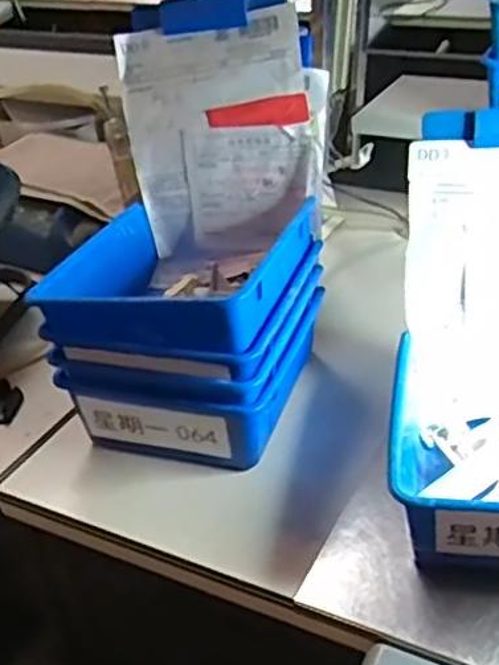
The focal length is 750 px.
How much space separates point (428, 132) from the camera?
512 mm

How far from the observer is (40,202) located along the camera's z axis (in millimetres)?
781

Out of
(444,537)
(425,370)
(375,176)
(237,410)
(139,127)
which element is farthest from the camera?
(375,176)

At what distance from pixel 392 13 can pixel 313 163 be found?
49.91 inches

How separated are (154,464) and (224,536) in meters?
0.08

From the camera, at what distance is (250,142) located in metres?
0.57

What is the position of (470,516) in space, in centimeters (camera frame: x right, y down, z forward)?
(12.2, 10.2, 40.2)

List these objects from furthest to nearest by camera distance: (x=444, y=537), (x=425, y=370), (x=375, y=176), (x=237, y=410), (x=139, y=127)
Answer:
(x=375, y=176)
(x=139, y=127)
(x=425, y=370)
(x=237, y=410)
(x=444, y=537)

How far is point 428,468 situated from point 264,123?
280 millimetres

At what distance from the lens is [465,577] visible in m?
0.43

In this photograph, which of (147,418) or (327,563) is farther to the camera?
(147,418)

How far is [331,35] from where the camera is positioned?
68.7 cm

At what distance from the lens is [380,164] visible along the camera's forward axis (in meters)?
0.77

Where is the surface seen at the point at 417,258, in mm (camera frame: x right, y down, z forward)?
(117, -51, 517)

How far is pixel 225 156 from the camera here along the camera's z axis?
582 mm

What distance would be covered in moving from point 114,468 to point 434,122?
1.069 ft

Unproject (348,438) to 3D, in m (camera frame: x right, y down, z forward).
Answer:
(0.074, 0.079, 0.548)

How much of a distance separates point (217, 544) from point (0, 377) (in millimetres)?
271

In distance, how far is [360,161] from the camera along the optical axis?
77.1 cm

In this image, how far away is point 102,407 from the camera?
53.0cm

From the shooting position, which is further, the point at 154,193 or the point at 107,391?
the point at 154,193

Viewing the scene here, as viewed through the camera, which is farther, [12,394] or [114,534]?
[12,394]

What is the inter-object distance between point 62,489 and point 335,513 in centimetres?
18.7
